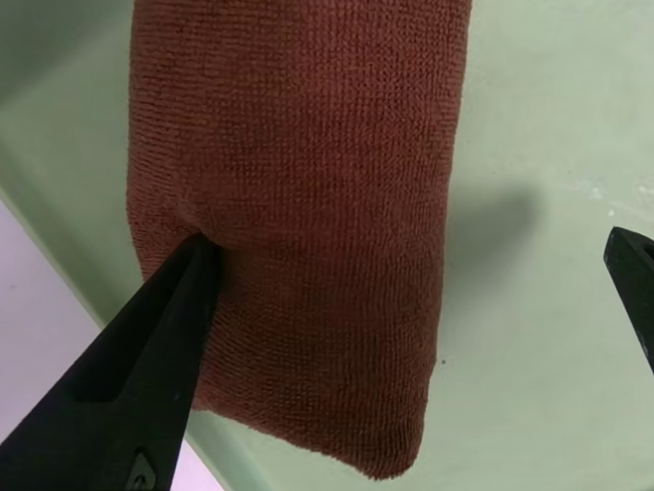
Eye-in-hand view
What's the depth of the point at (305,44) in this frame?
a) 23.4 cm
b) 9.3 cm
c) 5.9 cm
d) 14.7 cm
b) 9.3 cm
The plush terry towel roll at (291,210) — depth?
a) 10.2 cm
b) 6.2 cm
a) 10.2 cm
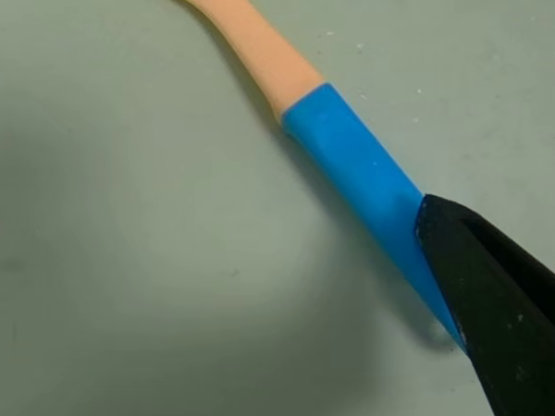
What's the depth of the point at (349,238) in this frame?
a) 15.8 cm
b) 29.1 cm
a) 15.8 cm
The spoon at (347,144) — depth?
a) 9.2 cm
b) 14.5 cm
b) 14.5 cm
